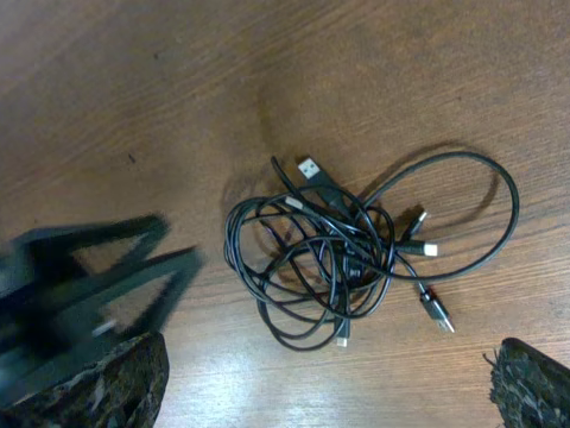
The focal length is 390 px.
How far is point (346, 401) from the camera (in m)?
0.327
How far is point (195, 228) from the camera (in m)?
0.346
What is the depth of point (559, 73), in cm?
21.9
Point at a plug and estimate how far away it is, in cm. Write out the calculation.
Location: (435, 308)
Edge pixels: (424, 292), (450, 332)
Size in the image = √((450 - 424)² + (332 - 292)²) = 48 px
Actual size ≈ 3.5 cm
Depth = focal length × actual size / size in the image = 390 × 3.5 / 48 = 28.4 cm
